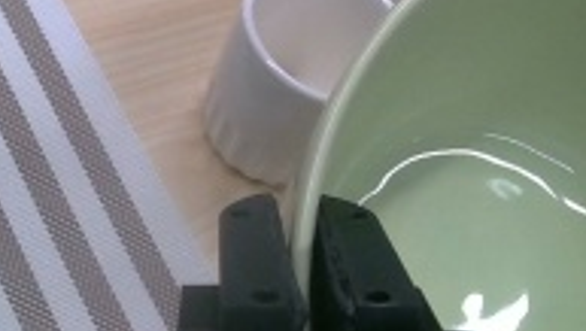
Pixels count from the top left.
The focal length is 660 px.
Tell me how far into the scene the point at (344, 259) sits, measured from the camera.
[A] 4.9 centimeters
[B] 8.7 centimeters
B

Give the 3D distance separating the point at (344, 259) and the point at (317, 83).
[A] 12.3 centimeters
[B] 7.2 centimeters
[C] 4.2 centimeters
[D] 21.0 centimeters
D

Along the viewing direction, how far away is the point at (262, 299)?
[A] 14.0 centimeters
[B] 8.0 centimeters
B

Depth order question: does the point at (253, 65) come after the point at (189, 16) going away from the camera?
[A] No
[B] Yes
A

